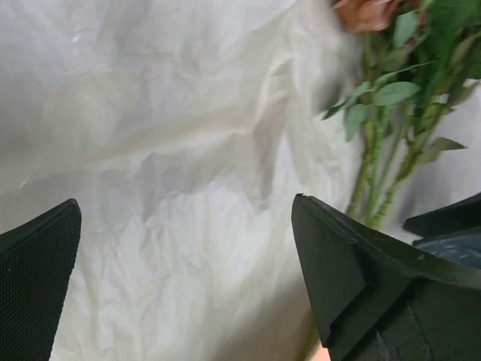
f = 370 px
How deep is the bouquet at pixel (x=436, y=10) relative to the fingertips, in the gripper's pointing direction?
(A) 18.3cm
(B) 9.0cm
(A) 18.3cm

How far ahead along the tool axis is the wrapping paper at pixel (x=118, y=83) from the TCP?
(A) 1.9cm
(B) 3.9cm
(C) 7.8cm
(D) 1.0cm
(C) 7.8cm

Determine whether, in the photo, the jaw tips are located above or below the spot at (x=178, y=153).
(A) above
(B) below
(B) below

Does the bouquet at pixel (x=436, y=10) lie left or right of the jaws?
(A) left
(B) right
(B) right

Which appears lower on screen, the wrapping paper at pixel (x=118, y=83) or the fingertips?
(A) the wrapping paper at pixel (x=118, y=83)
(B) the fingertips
(B) the fingertips

